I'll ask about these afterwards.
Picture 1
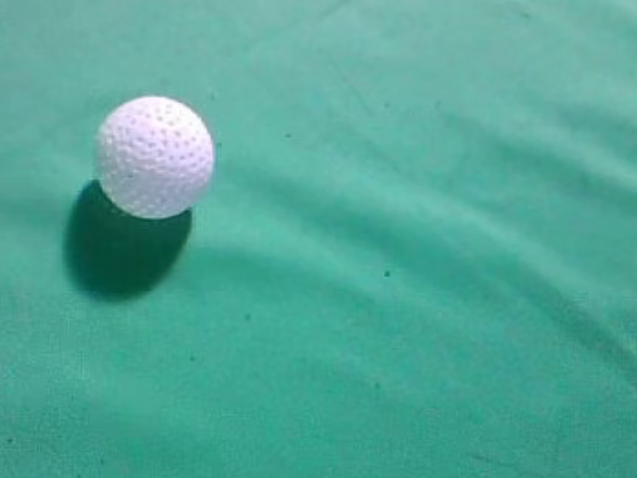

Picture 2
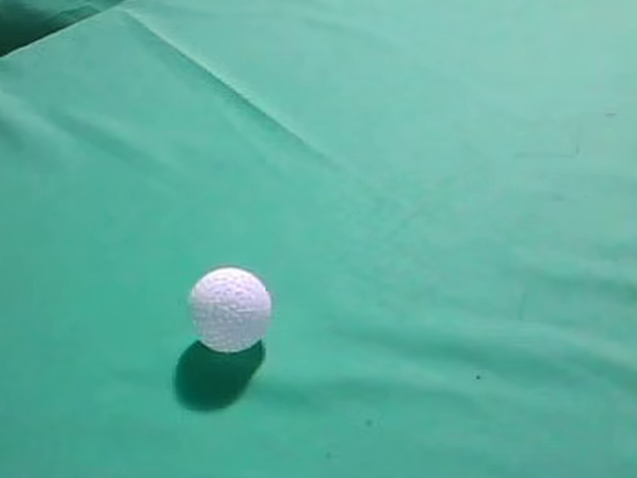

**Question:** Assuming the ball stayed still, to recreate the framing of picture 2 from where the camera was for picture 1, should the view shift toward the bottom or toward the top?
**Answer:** Toward the top.

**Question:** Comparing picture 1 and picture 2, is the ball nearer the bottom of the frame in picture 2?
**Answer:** Yes.

